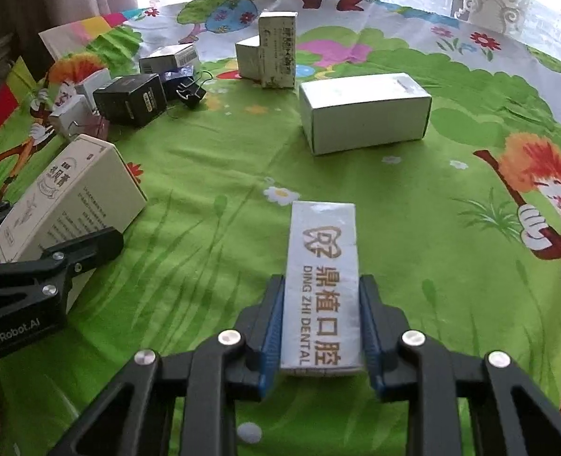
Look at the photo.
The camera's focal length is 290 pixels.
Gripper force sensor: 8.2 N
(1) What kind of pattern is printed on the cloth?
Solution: Colourful cartoon figures, flowers and plants
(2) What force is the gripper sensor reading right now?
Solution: The gripper force sensor reads 8.2 N.
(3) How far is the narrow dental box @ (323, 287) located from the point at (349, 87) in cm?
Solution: 13.6
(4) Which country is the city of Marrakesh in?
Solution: Marrakesh is in Morocco.
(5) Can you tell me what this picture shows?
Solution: A black gripper is around a narrow box marked "Ding Zhi Dental", with several other small boxes spread over a colourful cartoon-print cloth.
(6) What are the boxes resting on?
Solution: A mostly green printed cloth
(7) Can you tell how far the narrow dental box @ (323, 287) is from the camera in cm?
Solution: 11.3
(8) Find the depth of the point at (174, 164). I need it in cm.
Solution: 20.5
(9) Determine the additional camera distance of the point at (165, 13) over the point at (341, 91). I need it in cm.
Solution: 26.2
